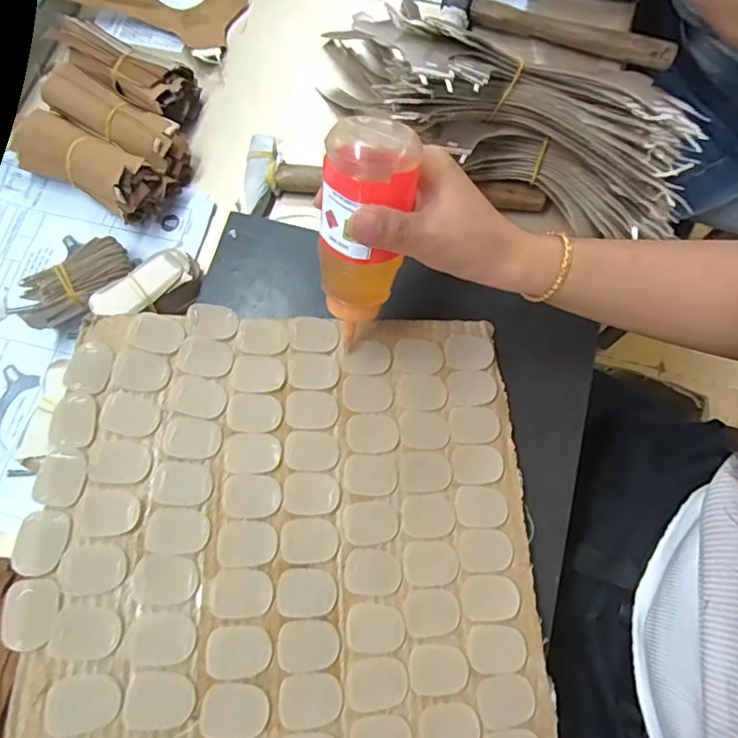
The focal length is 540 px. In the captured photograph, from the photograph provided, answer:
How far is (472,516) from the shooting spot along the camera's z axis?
349 millimetres

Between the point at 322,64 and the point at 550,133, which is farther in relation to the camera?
the point at 322,64

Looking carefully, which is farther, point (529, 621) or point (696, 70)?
point (696, 70)

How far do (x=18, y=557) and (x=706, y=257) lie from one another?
43.2cm

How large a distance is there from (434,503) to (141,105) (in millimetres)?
397

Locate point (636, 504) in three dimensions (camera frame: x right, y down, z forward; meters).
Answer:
(0.205, 0.104, 0.413)

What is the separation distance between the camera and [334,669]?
0.998 ft

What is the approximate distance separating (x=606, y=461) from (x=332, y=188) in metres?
0.343

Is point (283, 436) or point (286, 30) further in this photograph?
point (286, 30)

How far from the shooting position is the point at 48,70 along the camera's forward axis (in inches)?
17.76

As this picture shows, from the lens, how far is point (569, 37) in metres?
0.499

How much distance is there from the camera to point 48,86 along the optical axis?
45.1 centimetres

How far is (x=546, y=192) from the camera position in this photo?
439mm

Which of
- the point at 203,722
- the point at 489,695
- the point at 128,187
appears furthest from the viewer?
the point at 128,187

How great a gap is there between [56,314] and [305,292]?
18.9 cm

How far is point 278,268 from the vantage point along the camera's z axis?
42.7cm

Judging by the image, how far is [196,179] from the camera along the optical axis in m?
0.474

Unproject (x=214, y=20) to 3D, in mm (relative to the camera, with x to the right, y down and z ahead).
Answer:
(-147, -331, 513)

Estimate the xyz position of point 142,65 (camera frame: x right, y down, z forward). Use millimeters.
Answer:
(-193, -259, 460)

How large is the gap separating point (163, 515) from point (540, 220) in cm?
36.6

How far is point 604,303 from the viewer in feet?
1.139

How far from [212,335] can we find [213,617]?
0.174m

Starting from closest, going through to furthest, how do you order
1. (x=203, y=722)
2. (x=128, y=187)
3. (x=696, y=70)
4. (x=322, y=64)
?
(x=203, y=722)
(x=128, y=187)
(x=322, y=64)
(x=696, y=70)
